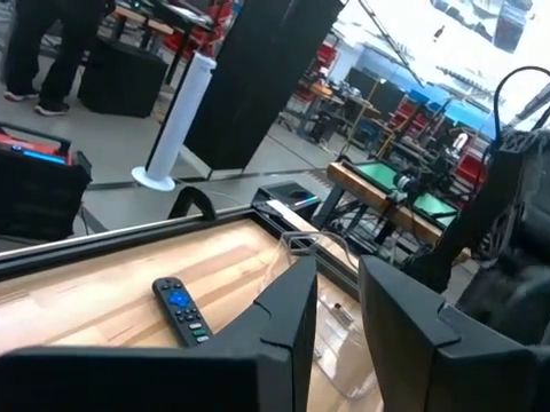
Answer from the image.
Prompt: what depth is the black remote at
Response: About 45.5 cm

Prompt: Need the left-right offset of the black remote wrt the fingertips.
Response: 16.3 cm to the left

